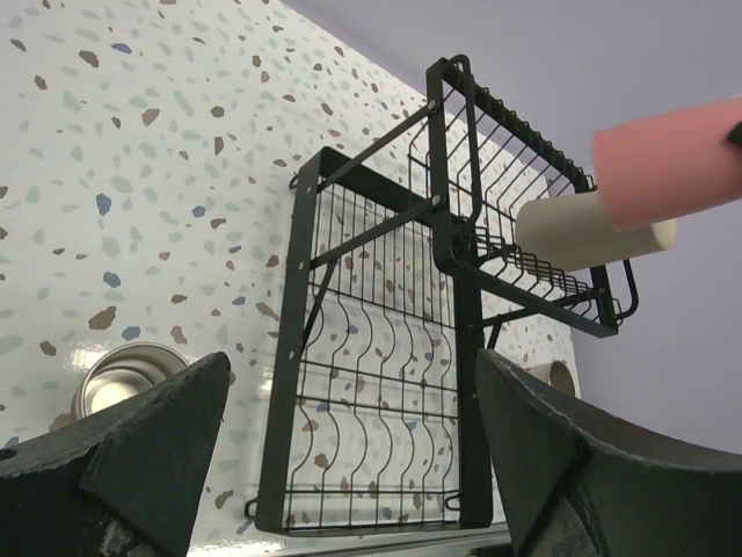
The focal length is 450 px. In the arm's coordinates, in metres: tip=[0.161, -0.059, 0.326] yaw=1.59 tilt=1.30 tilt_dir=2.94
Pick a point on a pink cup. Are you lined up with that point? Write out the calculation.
Pink cup: pixel (670, 165)
Where the gripper would land if it went straight down: (129, 420)
Offset right in the picture ≈ 0.214 m
Offset up in the picture ≈ 0.146 m
Picture right, in the arm's axes = (cos(yaw), sin(yaw)) = (cos(1.59), sin(1.59)) = (-0.019, 1.000)
Picture up, in the arm's axes = (-sin(yaw), cos(yaw)) = (-1.000, -0.019)
Move = offset right · picture right + offset up · picture up = 0.214 · (-0.019, 1.000) + 0.146 · (-1.000, -0.019) = (-0.150, 0.211) m
New position = tip + move = (0.161, -0.059) + (-0.150, 0.211) = (0.011, 0.152) m
Distance to move = √((-0.150)² + 0.211²) = 0.259 m
Lined up (within 0.02 m)? 0.259 ≥ 0.02, so no
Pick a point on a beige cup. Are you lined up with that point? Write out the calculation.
Beige cup: pixel (568, 231)
Where the gripper would land if it went straight down: (129, 420)
Offset right in the picture ≈ 0.302 m
Offset up in the picture ≈ 0.176 m
Picture right, in the arm's axes = (cos(yaw), sin(yaw)) = (cos(1.59), sin(1.59)) = (-0.019, 1.000)
Picture up, in the arm's axes = (-sin(yaw), cos(yaw)) = (-1.000, -0.019)
Move = offset right · picture right + offset up · picture up = 0.302 · (-0.019, 1.000) + 0.176 · (-1.000, -0.019) = (-0.182, 0.299) m
New position = tip + move = (0.161, -0.059) + (-0.182, 0.299) = (-0.021, 0.240) m
Distance to move = √((-0.182)² + 0.299²) = 0.350 m
Lined up (within 0.02 m)? 0.350 ≥ 0.02, so no
